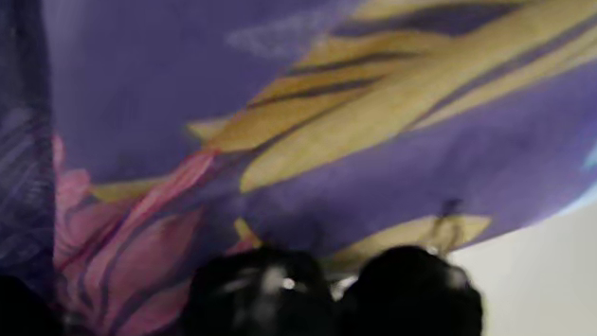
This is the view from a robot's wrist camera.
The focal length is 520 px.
Estimate how far from the lens the spot at pixel <480, 283> is. Report lengths in cm. -> The depth of the spot at pixel <480, 283> is 65.2 centimetres.
For this image, determine the depth of the spot at pixel <587, 271>. Report lengths in cm. -> From the viewpoint of this photo, the spot at pixel <587, 271> is 63.1 centimetres away.
Given 40 centimetres, is the spot at pixel <486, 272> nearer the camera than that? True or false? -> false
What depth would a depth sensor at the camera report for the spot at pixel <545, 230>? Report lengths in cm. -> The spot at pixel <545, 230> is at a depth of 65.4 centimetres.
